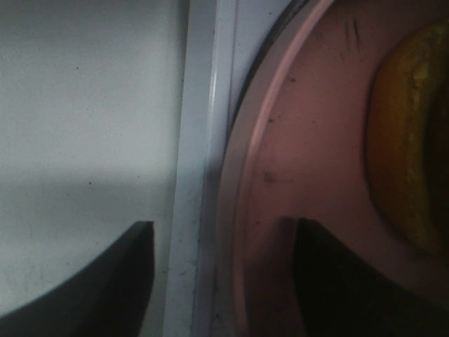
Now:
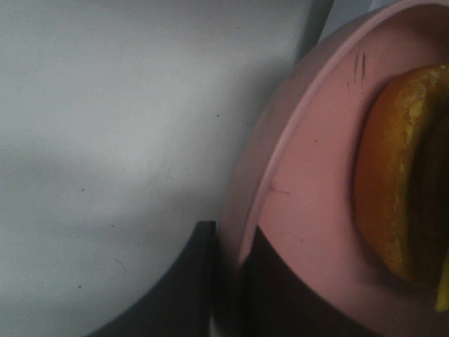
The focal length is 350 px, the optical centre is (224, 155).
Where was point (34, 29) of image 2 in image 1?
out of view
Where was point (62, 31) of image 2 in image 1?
out of view
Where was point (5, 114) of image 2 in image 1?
out of view
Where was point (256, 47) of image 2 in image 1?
[114, 86]
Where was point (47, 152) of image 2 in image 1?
out of view
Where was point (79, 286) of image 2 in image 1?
out of view
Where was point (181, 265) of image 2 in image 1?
on the gripper
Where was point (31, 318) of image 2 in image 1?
out of view
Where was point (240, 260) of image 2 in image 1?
on the gripper
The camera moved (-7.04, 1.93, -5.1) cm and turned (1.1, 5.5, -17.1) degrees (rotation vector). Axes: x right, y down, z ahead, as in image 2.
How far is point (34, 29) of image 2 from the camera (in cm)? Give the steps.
Same point in image 1: out of view, so can't triangulate
Depth: about 14.3 cm
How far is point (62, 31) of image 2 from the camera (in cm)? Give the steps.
Same point in image 1: out of view, so can't triangulate
Depth: about 14.9 cm
